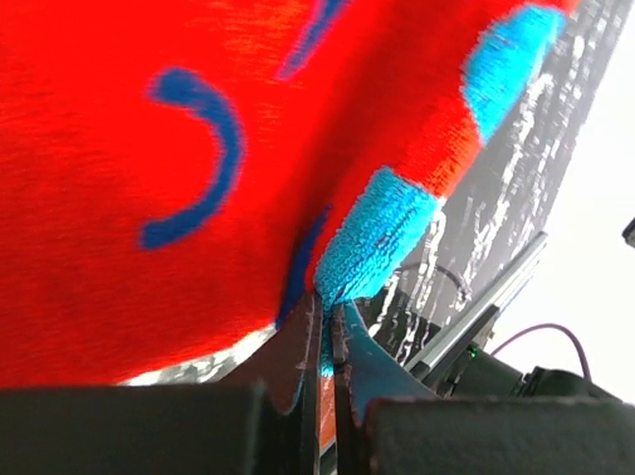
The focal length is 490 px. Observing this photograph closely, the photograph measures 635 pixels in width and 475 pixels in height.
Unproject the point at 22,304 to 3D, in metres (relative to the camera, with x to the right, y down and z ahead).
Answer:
(-0.057, 0.013, 0.095)

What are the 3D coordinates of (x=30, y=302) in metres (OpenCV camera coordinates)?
(-0.055, 0.013, 0.096)

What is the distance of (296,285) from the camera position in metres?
0.151

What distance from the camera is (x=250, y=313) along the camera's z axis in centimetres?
14.6

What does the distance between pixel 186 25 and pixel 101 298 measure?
0.197 feet

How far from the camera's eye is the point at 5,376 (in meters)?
0.096

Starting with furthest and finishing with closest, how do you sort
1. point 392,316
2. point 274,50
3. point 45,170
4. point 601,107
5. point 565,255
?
1. point 565,255
2. point 601,107
3. point 392,316
4. point 274,50
5. point 45,170

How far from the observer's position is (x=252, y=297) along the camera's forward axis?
144mm

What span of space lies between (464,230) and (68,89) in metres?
0.310

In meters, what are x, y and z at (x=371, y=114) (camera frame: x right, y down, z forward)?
(0.016, -0.035, 0.140)

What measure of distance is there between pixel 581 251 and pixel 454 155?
65.8 cm

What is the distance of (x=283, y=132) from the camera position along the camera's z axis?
0.130 metres

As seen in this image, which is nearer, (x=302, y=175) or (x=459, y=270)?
(x=302, y=175)

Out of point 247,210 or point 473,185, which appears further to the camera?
point 473,185

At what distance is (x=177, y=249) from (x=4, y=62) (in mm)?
53

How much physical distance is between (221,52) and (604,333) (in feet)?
2.581

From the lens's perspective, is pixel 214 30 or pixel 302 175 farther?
pixel 302 175

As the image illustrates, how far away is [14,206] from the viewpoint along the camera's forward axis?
0.088m

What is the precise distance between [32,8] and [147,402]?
0.072 metres

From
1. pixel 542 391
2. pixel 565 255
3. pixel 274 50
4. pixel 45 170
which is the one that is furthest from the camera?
pixel 565 255

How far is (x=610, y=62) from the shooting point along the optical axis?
533 millimetres

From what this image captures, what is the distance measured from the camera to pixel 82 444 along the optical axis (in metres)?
0.032

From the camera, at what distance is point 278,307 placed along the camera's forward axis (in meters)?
0.154
